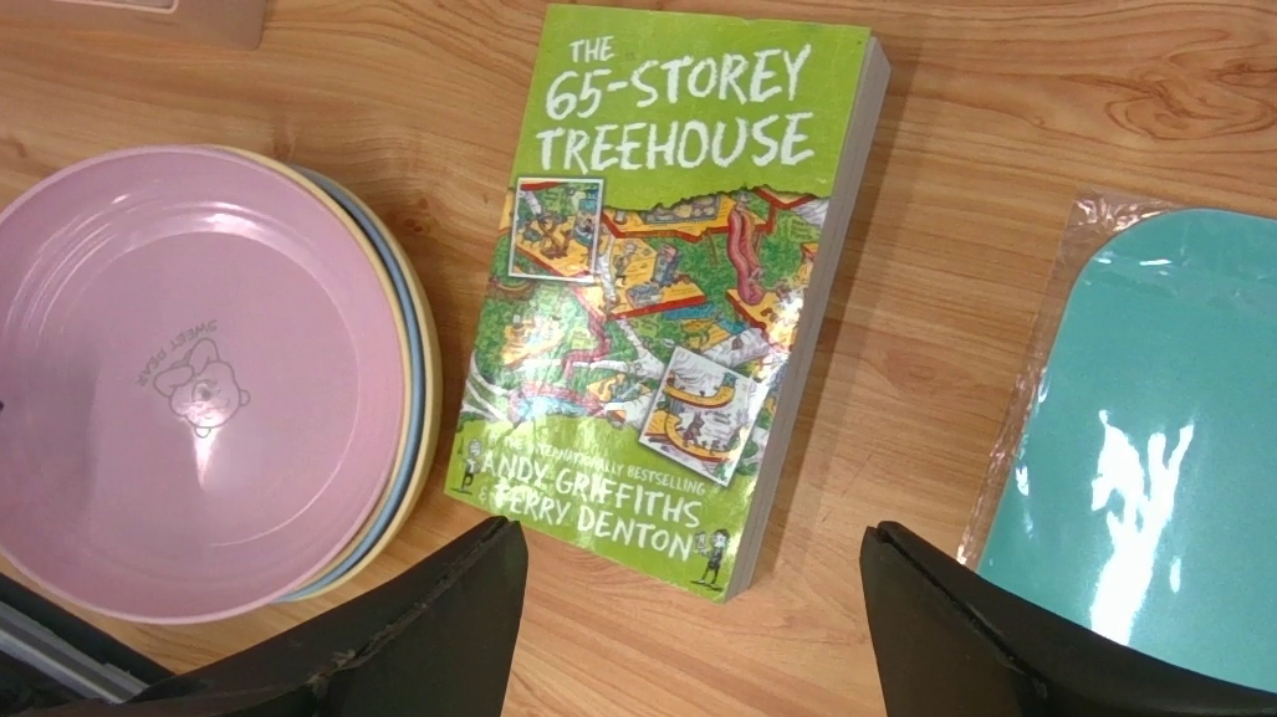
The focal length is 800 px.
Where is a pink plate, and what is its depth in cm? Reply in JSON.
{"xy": [172, 324], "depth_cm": 36.8}
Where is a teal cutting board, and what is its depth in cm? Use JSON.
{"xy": [1250, 529], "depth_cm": 24.5}
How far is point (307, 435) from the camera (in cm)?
36.6
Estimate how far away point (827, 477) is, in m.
0.29
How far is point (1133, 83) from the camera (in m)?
0.25
